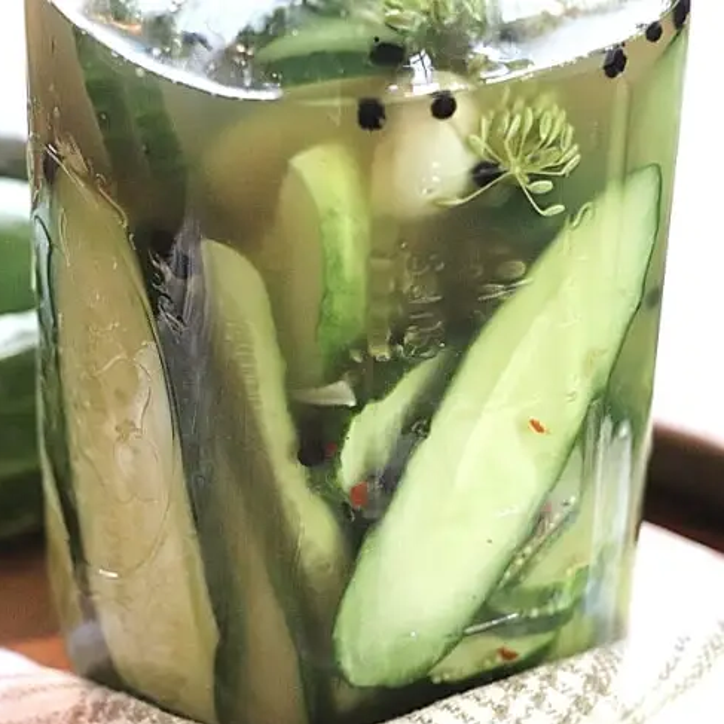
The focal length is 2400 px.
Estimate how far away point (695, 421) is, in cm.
44.6
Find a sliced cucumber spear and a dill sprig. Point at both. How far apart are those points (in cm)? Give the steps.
Sliced cucumber spear: pixel (128, 463), depth ≈ 38.4 cm
Dill sprig: pixel (525, 149), depth ≈ 35.5 cm
Offset across the image ≈ 7.7 cm
Depth offset = 38.4 − 35.5 = 2.9 cm
Straight-line distance = √(offset across the image² + depth offset²) = √(7.7² + 2.9²) = 8.2 cm
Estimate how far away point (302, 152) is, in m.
0.347
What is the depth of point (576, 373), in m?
0.377
